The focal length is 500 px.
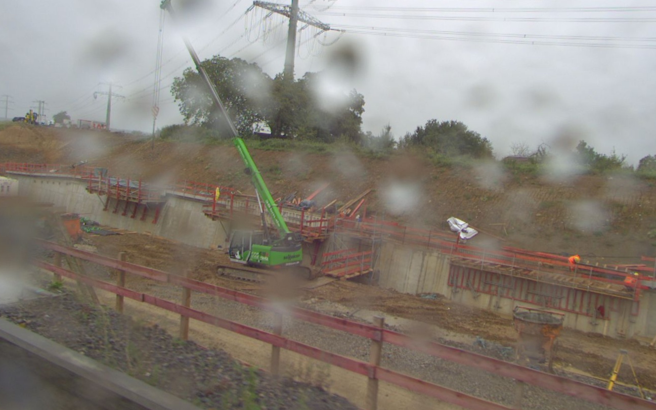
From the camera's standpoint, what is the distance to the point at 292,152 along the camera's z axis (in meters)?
53.6

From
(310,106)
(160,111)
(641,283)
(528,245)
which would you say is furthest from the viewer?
(310,106)

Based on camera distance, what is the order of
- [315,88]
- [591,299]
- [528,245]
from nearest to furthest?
[591,299]
[528,245]
[315,88]

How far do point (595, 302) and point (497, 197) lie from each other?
11669mm

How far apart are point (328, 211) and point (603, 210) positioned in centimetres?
1968

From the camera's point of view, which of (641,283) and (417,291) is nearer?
(641,283)

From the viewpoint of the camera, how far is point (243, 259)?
28.4m

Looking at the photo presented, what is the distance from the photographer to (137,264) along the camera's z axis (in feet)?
101

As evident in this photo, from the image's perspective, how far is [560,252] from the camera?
96.1ft

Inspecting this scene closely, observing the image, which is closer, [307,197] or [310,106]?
[307,197]

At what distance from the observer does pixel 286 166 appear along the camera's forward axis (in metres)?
50.8

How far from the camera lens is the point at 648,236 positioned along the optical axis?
2845cm

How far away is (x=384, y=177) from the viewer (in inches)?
1706

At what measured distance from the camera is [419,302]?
994 inches

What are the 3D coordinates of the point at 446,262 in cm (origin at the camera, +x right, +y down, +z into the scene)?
(740, 345, 3092)

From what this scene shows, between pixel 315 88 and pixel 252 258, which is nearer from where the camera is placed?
pixel 252 258

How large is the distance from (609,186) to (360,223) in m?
17.5

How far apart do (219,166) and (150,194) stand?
28.3 ft

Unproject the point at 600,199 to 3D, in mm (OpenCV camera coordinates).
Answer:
(18122, -336, 32410)

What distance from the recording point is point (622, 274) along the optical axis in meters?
24.4

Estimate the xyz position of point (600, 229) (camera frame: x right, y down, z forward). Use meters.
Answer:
(16.76, 1.48, 29.99)

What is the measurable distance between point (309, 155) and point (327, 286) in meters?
25.8

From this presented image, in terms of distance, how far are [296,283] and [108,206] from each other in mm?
34856
